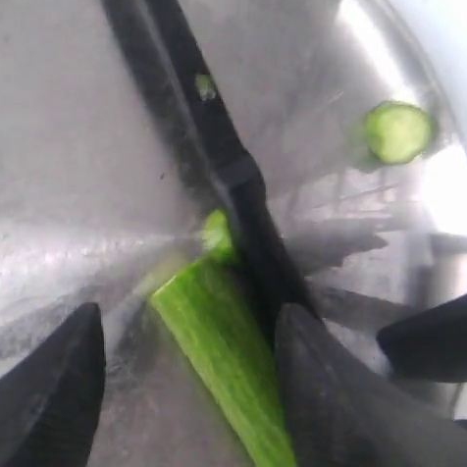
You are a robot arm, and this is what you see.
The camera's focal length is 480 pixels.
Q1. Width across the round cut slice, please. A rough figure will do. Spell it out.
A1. Three centimetres

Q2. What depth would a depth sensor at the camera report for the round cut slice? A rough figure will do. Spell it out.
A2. Twenty-one centimetres

